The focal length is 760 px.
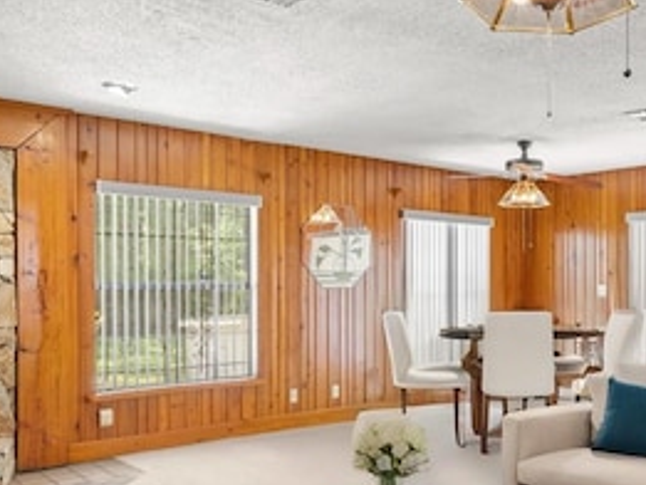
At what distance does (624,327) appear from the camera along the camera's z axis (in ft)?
19.5

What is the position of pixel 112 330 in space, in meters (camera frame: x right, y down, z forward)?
(-1.50, 0.66, 5.83)

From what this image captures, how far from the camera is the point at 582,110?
5.09 metres

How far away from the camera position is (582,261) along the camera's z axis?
7899 millimetres

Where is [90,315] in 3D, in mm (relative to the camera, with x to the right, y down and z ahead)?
(-1605, 532, 5672)

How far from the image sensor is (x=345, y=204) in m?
6.98

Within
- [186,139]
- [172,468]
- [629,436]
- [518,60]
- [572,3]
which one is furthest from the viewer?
[186,139]

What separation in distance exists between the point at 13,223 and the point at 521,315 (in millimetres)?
3486

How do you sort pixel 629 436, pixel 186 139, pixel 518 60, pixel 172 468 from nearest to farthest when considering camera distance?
pixel 629 436, pixel 518 60, pixel 172 468, pixel 186 139

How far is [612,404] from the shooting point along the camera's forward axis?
342cm

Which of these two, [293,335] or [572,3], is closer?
[572,3]

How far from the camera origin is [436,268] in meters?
7.72

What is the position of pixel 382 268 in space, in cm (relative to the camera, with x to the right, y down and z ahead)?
(60, 26, 723)

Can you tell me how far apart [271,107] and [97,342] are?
2.12m

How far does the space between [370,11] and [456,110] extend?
6.35 feet

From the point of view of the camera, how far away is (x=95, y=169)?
574cm

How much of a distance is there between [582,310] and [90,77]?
5.51 meters

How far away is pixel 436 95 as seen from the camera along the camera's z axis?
4.80 metres

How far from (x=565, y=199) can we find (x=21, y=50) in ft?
19.1

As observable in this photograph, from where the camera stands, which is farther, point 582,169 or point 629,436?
point 582,169

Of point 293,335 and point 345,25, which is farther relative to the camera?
point 293,335

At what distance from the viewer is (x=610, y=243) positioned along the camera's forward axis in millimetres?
7598

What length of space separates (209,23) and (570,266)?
561 centimetres
